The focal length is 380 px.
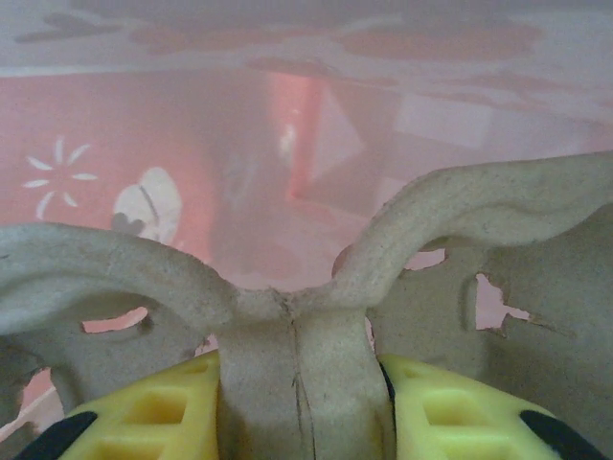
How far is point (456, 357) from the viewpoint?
0.120m

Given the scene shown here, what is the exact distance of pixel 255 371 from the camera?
0.067 metres

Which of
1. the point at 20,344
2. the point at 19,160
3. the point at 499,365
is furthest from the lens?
the point at 19,160

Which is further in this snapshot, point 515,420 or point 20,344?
point 20,344

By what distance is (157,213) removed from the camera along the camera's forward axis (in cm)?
26.2

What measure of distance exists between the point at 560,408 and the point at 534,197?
0.282 ft

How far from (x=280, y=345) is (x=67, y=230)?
4.1cm

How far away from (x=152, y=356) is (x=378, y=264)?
0.073 m

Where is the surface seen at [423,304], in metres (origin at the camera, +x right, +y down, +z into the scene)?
(0.037, 0.022, 0.114)

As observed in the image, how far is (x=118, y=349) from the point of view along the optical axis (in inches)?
3.98

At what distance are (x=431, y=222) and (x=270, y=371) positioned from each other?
3.8 cm

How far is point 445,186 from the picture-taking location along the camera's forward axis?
0.064 metres

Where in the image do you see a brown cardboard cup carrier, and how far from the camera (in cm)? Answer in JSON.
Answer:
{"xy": [480, 211], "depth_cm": 6.9}

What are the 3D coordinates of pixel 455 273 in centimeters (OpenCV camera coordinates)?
(4.7, 1.3, 11.4)

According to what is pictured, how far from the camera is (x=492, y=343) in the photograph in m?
0.122

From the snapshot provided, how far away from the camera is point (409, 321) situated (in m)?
0.114

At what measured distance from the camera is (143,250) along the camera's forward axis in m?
0.063

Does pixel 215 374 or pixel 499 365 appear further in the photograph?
pixel 499 365
